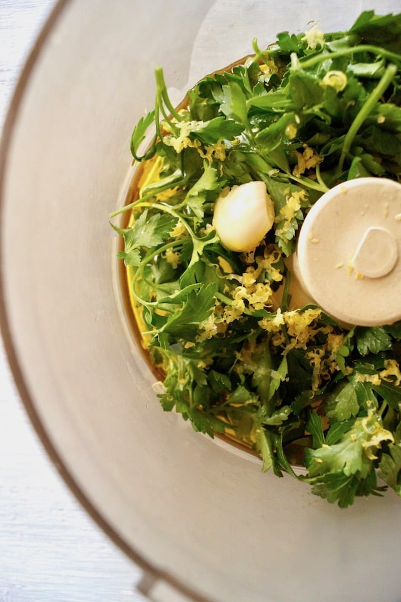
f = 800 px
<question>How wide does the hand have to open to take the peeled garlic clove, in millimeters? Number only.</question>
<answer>18</answer>
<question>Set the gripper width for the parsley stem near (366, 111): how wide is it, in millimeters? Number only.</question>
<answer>3</answer>
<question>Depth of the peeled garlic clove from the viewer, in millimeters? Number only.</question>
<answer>235</answer>
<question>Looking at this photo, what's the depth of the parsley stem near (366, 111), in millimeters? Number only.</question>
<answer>222</answer>
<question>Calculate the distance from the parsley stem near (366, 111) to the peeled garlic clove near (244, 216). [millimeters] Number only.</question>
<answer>45</answer>
